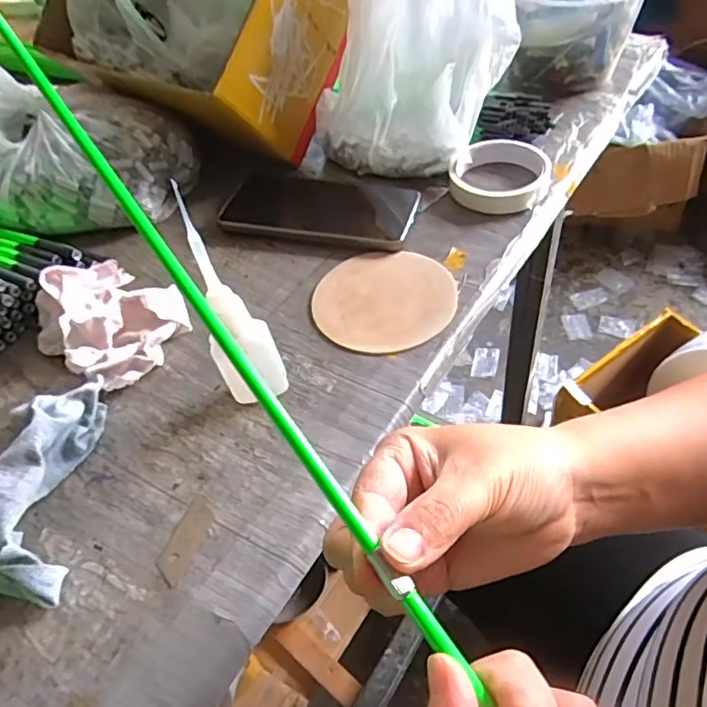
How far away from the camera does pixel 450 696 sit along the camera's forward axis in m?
0.154

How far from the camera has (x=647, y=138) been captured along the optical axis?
1.239 m

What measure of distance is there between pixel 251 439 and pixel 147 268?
19.7cm

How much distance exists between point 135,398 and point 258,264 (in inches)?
5.73

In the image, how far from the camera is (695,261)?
131.6 cm

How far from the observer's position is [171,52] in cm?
51.9

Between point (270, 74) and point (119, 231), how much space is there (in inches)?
7.18

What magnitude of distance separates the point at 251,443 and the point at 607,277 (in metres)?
1.272

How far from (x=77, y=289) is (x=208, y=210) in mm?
146

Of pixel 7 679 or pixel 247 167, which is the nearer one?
pixel 7 679

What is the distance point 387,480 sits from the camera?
0.708ft

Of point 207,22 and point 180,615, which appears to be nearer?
point 180,615

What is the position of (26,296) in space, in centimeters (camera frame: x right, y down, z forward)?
(-22.8, -3.6, 44.8)

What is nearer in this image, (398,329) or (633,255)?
(398,329)

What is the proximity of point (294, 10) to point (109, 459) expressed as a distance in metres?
0.364

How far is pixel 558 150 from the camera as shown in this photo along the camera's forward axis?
516mm

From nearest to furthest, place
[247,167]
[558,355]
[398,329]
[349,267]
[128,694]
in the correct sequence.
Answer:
[128,694], [398,329], [349,267], [247,167], [558,355]

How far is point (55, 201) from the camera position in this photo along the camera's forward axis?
0.499m

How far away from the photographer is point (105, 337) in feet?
1.361

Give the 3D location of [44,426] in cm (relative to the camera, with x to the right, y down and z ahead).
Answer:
(-17.1, 4.5, 34.4)

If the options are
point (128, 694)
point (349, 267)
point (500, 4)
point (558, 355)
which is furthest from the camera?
point (558, 355)

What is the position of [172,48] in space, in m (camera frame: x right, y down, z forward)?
(-0.144, -0.250, 0.526)

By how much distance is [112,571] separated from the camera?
0.313m
